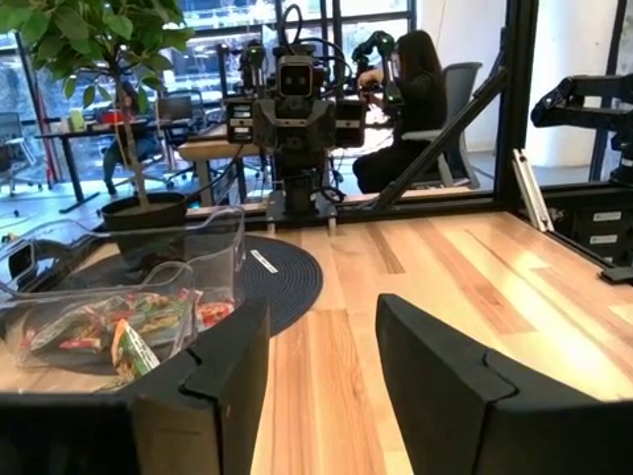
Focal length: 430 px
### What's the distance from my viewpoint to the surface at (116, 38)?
around 478 millimeters

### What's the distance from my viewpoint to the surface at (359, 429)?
around 317 millimeters

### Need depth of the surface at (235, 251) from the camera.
around 395 millimeters

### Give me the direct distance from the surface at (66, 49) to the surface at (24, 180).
around 4875 millimeters

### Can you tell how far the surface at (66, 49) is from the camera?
around 462 millimeters

